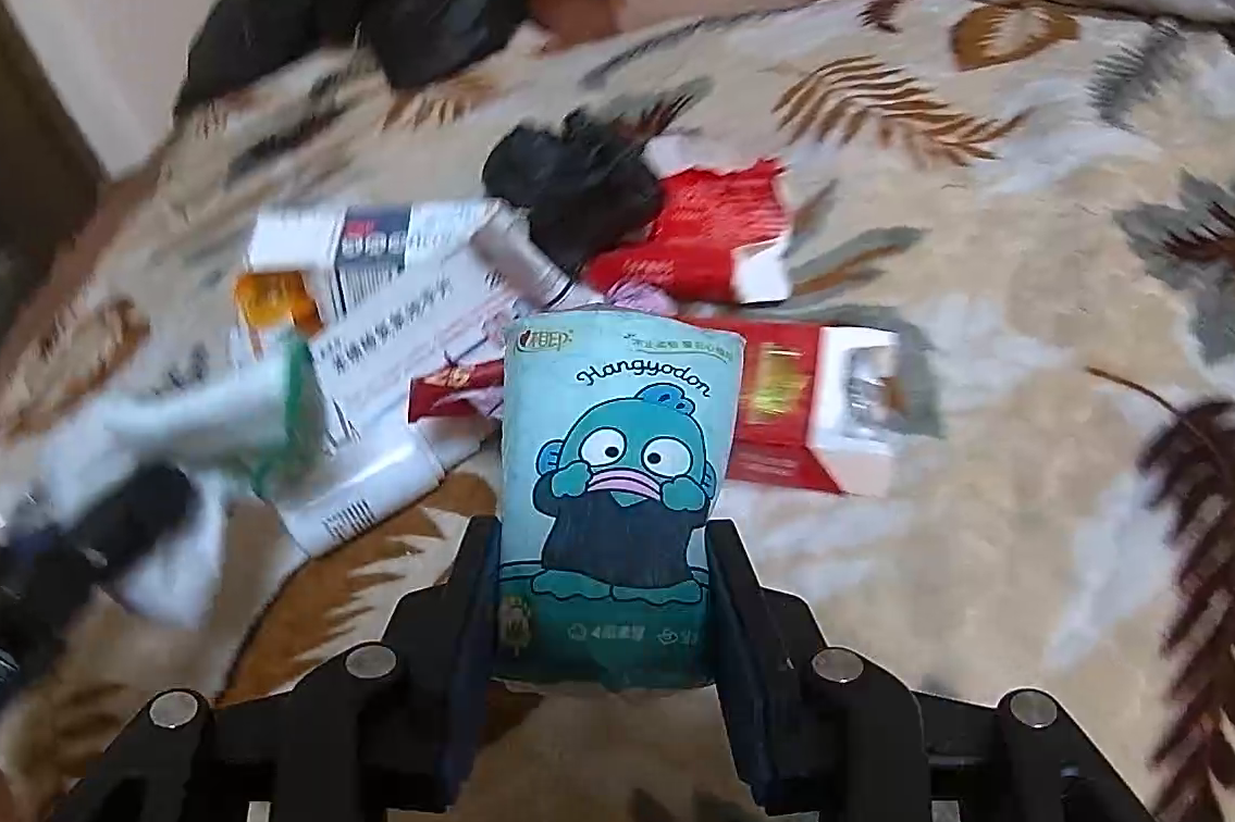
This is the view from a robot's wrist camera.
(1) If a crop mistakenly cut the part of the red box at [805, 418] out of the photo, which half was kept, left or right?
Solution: Left
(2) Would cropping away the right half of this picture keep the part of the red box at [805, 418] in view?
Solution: No
